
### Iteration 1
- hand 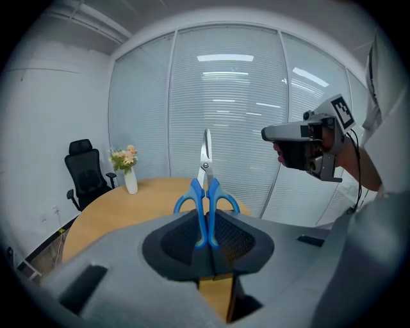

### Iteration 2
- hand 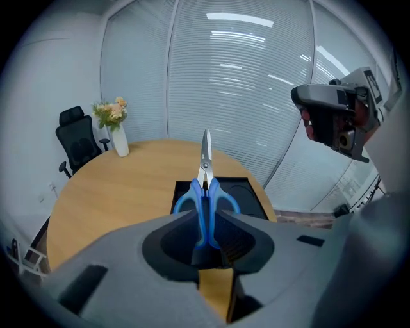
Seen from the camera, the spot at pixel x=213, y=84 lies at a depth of 577 mm.
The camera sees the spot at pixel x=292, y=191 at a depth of 880 mm.
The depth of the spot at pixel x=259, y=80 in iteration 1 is 604 mm.
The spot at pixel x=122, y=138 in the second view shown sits 426 mm from the camera.
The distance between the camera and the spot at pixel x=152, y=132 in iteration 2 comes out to 884 mm.
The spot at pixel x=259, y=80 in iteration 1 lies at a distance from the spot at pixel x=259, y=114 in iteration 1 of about 314 mm.
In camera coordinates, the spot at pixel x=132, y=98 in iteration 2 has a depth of 718 mm.
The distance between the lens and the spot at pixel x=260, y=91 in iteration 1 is 633 mm.
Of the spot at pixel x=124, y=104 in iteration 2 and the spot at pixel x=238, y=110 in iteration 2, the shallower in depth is the spot at pixel x=124, y=104 in iteration 2.
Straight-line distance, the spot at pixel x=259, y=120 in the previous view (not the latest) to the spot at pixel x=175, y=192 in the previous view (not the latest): 872 mm.
